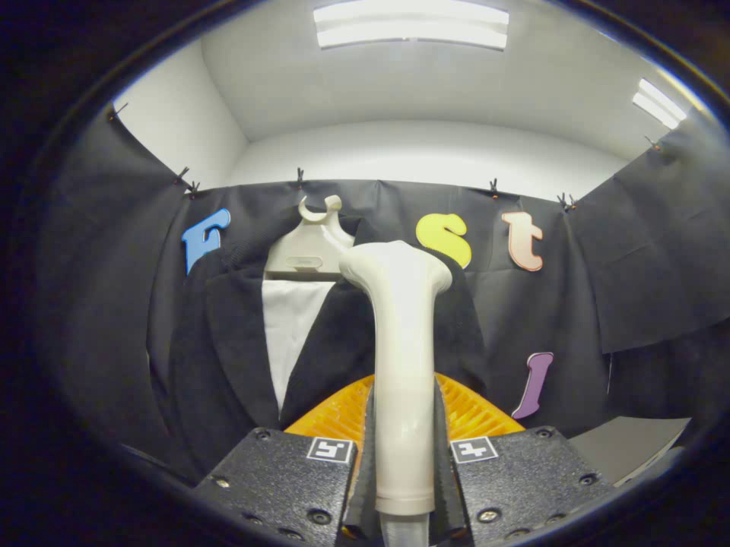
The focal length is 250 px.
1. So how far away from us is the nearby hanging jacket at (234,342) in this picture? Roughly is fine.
234 mm
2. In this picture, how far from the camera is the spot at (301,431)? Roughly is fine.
77 mm
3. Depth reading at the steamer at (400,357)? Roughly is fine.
116 mm
